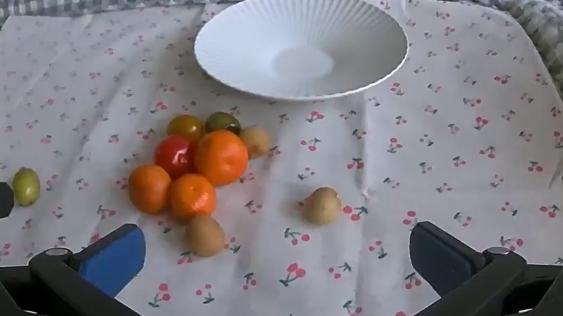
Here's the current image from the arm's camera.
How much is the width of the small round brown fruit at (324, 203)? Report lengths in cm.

2.8 centimetres

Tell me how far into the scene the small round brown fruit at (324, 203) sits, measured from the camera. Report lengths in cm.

27.2 centimetres

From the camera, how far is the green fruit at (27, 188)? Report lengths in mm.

300 millimetres

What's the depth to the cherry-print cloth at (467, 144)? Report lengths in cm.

32.2 centimetres

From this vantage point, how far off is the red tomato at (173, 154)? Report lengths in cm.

30.9 centimetres

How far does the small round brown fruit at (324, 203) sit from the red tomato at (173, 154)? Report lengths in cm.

12.3 centimetres

